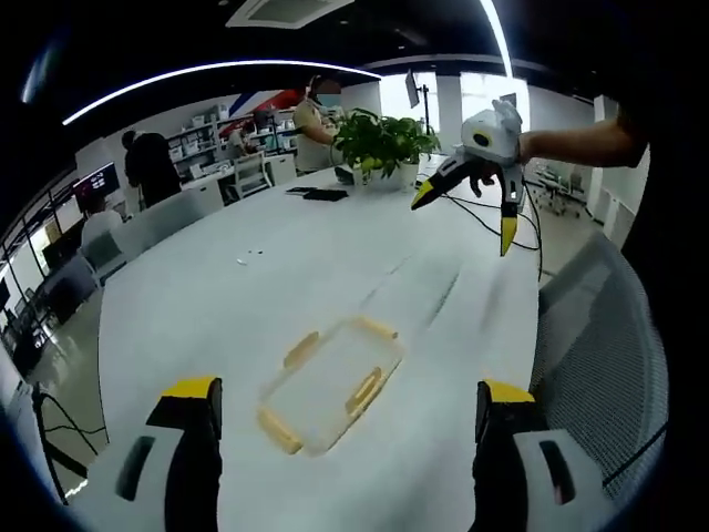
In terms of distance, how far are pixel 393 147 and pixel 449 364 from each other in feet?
2.37

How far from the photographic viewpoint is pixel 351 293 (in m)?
0.39

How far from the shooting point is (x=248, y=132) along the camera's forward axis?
13.432 ft

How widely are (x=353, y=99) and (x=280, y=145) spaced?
9.895 feet

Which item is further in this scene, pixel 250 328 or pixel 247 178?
pixel 247 178

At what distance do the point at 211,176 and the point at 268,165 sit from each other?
0.88m

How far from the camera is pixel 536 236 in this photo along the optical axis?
0.51 m

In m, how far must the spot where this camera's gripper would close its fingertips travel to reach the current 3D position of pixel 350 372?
0.16

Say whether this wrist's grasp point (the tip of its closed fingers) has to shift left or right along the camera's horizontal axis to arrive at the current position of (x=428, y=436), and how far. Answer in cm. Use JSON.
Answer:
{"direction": "right", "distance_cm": 8.3}

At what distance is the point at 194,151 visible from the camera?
4104 millimetres

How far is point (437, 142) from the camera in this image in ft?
2.43

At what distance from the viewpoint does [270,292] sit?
0.41 meters

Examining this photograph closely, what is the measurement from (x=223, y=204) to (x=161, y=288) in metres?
2.64

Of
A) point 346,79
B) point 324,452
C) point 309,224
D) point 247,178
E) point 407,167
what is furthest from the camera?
point 346,79

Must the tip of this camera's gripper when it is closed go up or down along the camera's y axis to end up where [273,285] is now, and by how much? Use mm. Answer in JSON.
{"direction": "up", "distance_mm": 30}

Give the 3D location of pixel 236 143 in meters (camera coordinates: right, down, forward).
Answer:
(-2.262, -2.582, 3.703)

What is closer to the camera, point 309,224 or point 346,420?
point 346,420

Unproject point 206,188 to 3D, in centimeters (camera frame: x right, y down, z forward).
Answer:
(-181.3, -107.1, 239.7)

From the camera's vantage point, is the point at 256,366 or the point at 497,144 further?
the point at 256,366

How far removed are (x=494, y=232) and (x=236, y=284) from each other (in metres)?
0.64

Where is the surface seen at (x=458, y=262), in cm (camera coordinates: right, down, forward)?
(21.6, -2.5, 43.9)

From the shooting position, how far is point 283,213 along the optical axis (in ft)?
2.48

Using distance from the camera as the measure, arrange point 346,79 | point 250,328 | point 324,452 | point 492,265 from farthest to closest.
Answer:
1. point 346,79
2. point 492,265
3. point 250,328
4. point 324,452

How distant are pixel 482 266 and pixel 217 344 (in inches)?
19.69

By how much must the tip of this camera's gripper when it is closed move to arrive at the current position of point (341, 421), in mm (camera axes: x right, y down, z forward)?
(-8, 108, 93)

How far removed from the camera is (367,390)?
223 mm

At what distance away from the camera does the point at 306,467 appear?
17.4cm
